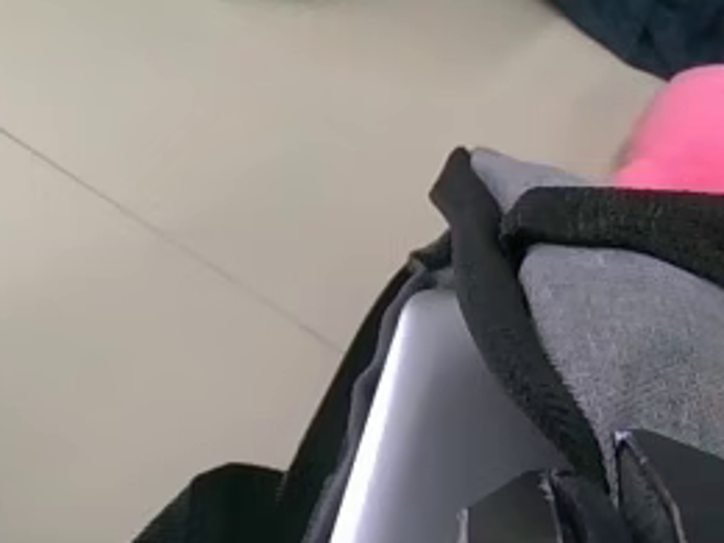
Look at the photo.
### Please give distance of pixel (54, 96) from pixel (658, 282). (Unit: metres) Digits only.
0.276

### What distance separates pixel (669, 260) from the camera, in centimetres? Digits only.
13.4

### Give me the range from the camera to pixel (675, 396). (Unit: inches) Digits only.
4.3

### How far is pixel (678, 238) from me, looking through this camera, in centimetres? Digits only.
13.5

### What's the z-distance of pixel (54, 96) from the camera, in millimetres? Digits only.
364

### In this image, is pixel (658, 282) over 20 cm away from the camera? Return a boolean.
False

